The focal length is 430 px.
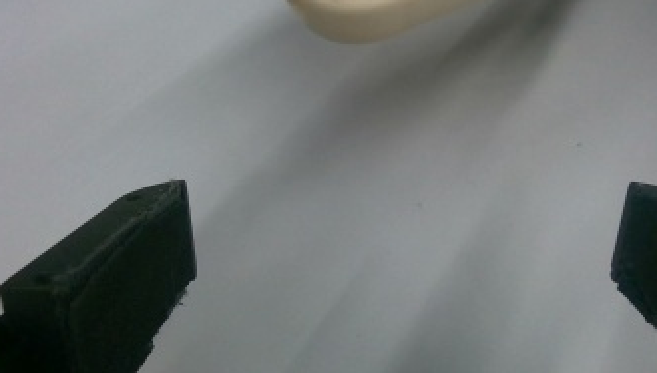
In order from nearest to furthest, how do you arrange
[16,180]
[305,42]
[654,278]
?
[654,278]
[16,180]
[305,42]

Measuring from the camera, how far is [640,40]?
19.1cm

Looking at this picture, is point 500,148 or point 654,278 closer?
point 654,278

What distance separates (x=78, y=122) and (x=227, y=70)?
6.6 cm

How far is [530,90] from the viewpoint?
0.594ft

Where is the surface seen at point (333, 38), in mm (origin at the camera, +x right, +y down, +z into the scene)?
(1, -33, 97)

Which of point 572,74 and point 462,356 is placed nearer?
point 462,356

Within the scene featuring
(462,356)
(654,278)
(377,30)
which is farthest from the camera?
(462,356)

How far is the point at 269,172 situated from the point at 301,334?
0.204 feet

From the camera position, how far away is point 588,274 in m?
0.14

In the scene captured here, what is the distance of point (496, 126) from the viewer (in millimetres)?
174

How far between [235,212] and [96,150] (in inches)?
2.67

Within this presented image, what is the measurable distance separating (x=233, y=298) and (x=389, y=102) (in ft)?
0.33

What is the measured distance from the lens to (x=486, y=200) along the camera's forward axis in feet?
0.52

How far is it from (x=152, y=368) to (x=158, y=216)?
83 mm

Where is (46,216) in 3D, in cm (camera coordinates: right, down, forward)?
(-10.4, 1.1, 17.0)

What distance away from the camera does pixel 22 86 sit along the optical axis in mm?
205

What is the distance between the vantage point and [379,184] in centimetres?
16.5

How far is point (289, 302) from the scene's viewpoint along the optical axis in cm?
14.6

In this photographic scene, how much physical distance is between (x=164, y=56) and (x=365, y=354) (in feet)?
0.53

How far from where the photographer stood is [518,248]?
0.15 m

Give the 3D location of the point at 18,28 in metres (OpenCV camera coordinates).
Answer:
(-0.154, -0.079, 0.226)

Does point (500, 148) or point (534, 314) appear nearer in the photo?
point (534, 314)
